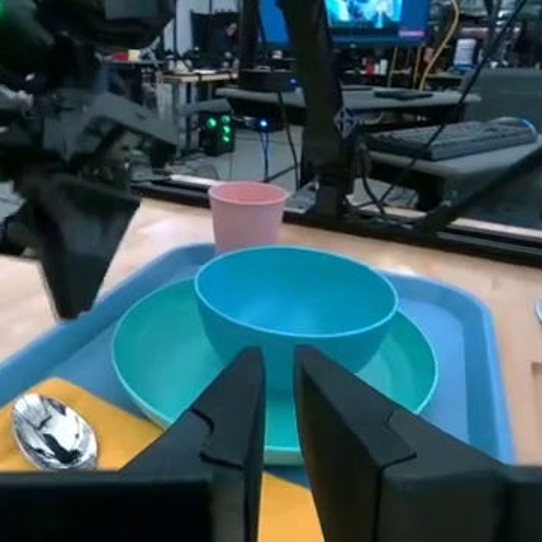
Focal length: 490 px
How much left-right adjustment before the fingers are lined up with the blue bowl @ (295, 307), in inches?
right by 1.9
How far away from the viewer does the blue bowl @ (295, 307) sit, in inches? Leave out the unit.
16.9
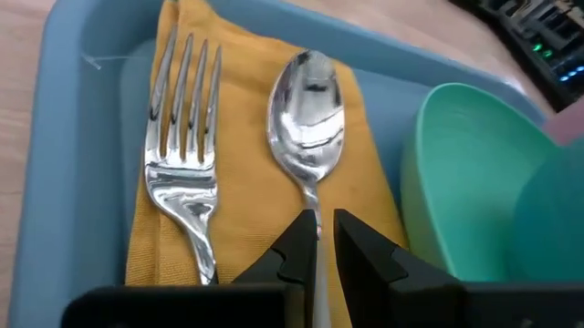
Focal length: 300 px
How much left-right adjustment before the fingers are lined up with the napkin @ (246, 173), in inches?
left by 1.2
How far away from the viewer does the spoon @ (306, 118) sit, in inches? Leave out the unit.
5.5
